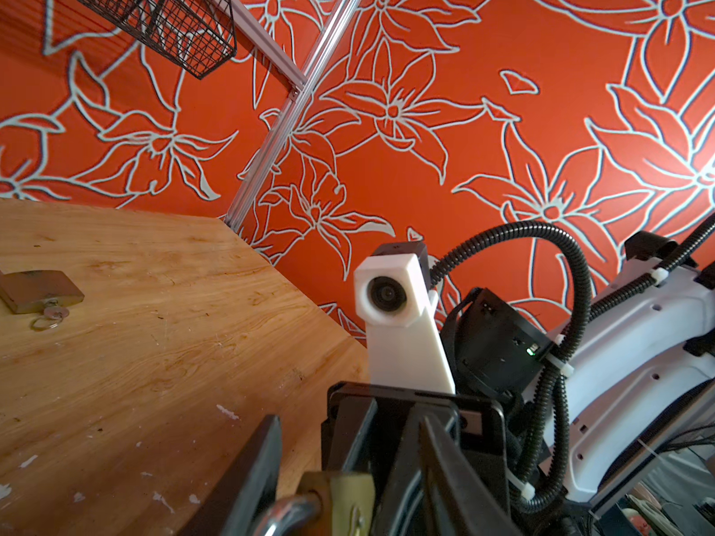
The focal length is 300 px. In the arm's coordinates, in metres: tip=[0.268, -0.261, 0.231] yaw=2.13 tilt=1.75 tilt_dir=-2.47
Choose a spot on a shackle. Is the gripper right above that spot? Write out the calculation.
Shackle: at (287, 510)
Where the gripper would land: below the image
Offset right in the image ≈ -0.011 m
Offset up in the image ≈ -0.021 m (measured parallel to the ground, though from here the point appears above the landing spot)
Image right, in the arm's axes = (cos(yaw), sin(yaw)) = (cos(2.13), sin(2.13)) = (-0.531, 0.848)
Image up, in the arm's axes = (-sin(yaw), cos(yaw)) = (-0.848, -0.531)
Move = offset right · image right + offset up · image up = -0.011 · (-0.531, 0.848) + (-0.021) · (-0.848, -0.531) = (0.024, 0.002) m
New position = tip + move = (0.268, -0.261) + (0.024, 0.002) = (0.292, -0.259) m
Length of the move = √(0.024² + 0.002²) = 0.024 m
Lined up (within 0.02 m)? 0.024 ≥ 0.02, so no
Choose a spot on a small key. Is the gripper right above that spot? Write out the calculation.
Small key: at (50, 315)
Where the gripper would land: below the image
Offset right in the image ≈ -0.224 m
Offset up in the image ≈ 0.206 m
Image right, in the arm's axes = (cos(yaw), sin(yaw)) = (cos(2.13), sin(2.13)) = (-0.531, 0.848)
Image up, in the arm's axes = (-sin(yaw), cos(yaw)) = (-0.848, -0.531)
Move = offset right · image right + offset up · image up = -0.224 · (-0.531, 0.848) + 0.206 · (-0.848, -0.531) = (-0.056, -0.299) m
New position = tip + move = (0.268, -0.261) + (-0.056, -0.299) = (0.212, -0.560) m
Length of the move = √((-0.056)² + (-0.299)²) = 0.304 m
Lined up (within 0.02 m)? 0.304 ≥ 0.02, so no
